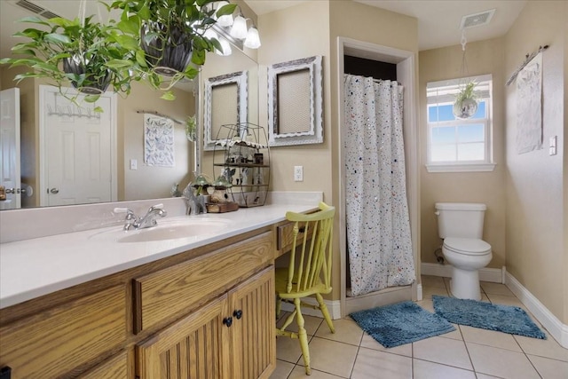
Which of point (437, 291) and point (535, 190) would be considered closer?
point (535, 190)

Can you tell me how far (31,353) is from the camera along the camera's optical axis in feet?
1.54

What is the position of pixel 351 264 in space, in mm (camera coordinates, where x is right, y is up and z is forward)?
(511, -569, 2145)

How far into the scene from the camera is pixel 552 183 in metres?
1.82

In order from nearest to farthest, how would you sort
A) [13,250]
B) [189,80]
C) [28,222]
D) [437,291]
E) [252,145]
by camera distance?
1. [13,250]
2. [28,222]
3. [189,80]
4. [252,145]
5. [437,291]

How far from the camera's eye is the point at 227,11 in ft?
3.70

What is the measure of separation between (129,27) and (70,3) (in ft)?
0.97

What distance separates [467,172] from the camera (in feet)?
9.16

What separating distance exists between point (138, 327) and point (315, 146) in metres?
1.69

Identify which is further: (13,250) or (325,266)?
(325,266)

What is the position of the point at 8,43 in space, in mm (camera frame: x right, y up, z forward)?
(-879, 464, 896)

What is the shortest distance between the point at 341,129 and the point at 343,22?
80 centimetres

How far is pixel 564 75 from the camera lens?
5.57 feet

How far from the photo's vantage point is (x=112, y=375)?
0.61 meters

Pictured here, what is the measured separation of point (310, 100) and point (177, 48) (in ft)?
3.94

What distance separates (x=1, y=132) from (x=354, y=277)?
2070mm

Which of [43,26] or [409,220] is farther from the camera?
[409,220]

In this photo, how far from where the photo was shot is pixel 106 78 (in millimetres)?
1110

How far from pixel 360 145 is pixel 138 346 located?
1.91 meters

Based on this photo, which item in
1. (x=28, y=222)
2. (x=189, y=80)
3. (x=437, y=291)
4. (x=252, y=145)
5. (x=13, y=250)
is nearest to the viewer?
(x=13, y=250)

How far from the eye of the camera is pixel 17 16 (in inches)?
36.4

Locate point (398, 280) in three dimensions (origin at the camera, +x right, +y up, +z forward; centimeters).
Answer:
(93, -74, 229)

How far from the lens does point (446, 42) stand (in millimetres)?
2770
